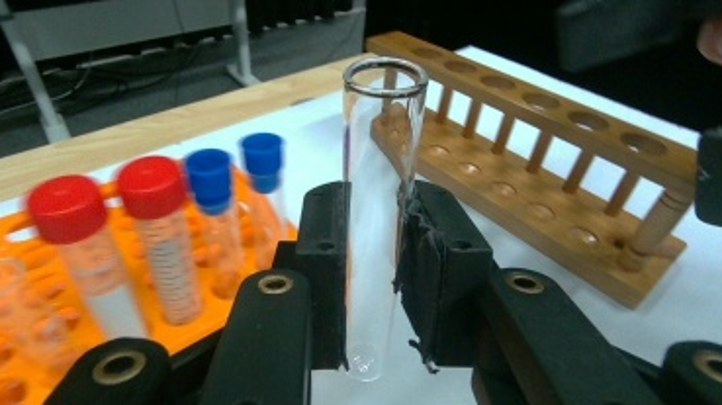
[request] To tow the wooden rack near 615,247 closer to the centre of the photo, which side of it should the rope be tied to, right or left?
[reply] Left
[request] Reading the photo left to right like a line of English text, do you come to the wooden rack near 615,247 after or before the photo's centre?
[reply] After
